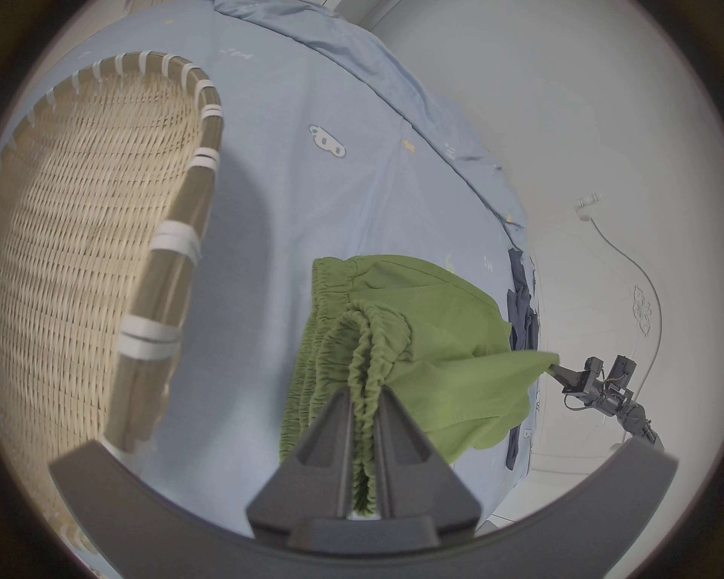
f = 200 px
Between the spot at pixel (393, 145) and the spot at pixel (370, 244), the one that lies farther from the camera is the spot at pixel (393, 145).
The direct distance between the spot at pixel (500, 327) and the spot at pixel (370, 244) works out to 331 mm.
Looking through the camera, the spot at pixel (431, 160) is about 350 mm away.
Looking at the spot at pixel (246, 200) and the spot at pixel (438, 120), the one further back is the spot at pixel (438, 120).
